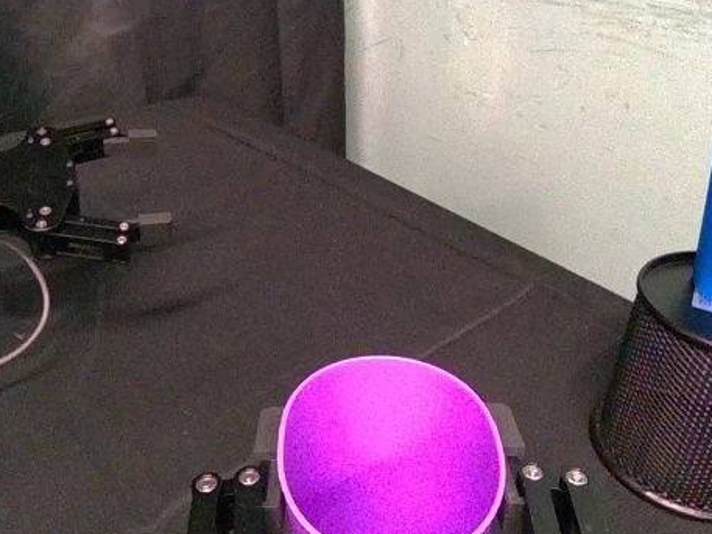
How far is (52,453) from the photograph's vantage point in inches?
12.74

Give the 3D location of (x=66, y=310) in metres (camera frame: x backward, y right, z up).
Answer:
(-0.427, -0.204, -0.031)

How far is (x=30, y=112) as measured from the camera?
2.438 ft

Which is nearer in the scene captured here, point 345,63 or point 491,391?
point 491,391

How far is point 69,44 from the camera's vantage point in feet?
2.404

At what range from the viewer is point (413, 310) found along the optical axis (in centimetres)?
43.3

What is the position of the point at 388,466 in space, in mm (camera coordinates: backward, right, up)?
(-174, 9, -55)

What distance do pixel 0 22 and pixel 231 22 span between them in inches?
11.07

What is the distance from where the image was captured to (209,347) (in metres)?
0.398

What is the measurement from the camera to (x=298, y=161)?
651mm

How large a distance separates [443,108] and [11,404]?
0.711 metres

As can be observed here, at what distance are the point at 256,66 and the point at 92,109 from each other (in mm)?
232

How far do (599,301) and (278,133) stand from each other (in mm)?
429

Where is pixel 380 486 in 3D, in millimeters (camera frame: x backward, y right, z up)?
(-176, 7, -62)

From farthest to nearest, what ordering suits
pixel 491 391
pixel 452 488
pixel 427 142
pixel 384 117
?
pixel 384 117, pixel 427 142, pixel 491 391, pixel 452 488

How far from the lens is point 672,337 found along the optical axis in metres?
0.267

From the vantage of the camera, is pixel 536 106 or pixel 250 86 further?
pixel 250 86

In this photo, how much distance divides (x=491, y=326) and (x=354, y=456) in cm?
26.4

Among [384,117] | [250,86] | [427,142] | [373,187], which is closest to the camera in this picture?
[373,187]

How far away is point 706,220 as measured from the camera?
27.5cm

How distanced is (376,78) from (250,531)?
94.4 cm

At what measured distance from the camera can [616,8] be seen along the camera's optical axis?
25.22 inches

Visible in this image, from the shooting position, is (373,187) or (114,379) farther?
(373,187)
